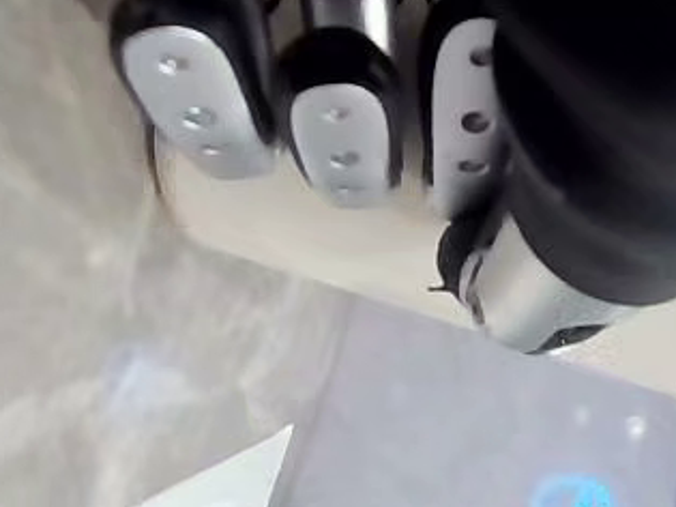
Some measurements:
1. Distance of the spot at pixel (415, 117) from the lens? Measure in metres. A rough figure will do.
0.12 metres.
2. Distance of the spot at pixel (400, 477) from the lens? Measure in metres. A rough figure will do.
0.50 metres.
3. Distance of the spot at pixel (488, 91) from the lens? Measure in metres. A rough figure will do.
0.09 metres.
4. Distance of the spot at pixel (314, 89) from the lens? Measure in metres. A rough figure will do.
0.09 metres.
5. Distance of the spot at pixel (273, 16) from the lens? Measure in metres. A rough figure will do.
0.11 metres.
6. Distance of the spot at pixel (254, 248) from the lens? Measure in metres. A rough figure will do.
0.16 metres.
